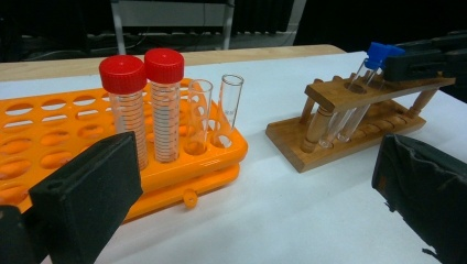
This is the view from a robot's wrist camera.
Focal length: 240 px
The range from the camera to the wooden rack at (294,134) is 27.1 centimetres.
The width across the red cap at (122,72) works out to 2.0 centimetres.
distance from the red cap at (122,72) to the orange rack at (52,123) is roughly 11.6 centimetres
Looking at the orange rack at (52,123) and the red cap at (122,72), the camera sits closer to the red cap.
